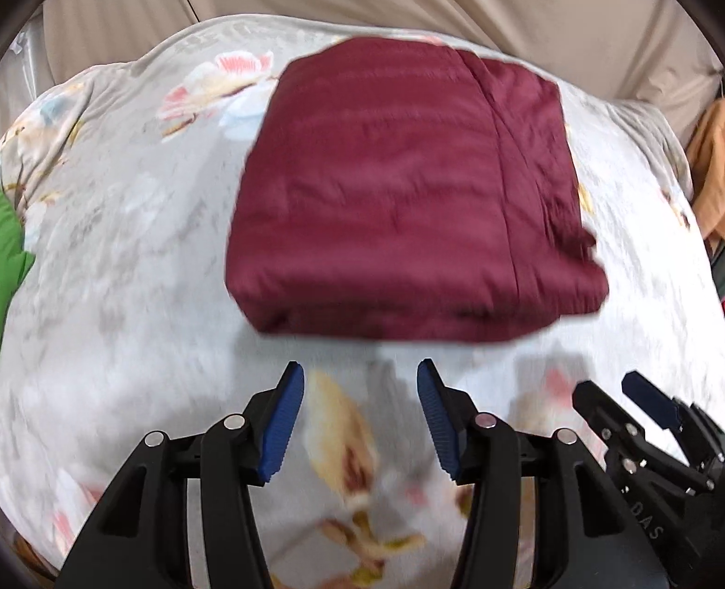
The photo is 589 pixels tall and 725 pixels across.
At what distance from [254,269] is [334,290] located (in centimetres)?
3.9

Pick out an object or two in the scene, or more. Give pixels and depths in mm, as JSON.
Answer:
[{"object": "maroon quilted jacket", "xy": [406, 199], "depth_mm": 142}, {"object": "floral blanket", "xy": [127, 278], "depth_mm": 189}]

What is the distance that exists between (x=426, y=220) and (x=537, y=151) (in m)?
0.145

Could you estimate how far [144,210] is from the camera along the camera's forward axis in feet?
0.733

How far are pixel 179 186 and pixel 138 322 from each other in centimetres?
14.9

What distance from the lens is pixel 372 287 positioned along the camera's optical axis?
5.03 inches

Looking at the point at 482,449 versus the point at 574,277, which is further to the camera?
the point at 574,277

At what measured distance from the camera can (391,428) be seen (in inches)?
6.47

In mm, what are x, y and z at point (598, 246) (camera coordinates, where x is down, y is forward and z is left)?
(-56, 251, -277)

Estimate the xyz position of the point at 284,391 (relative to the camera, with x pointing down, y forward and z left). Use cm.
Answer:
(3.4, 9.4, 2.7)

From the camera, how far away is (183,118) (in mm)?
289

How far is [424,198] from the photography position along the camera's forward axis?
142 millimetres

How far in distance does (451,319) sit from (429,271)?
0.171 ft

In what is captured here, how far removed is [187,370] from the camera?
16.5cm

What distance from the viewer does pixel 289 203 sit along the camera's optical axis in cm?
14.1

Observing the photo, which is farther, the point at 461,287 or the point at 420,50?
the point at 420,50

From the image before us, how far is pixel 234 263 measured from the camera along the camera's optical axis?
5.14 inches

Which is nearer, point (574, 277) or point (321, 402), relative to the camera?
point (574, 277)
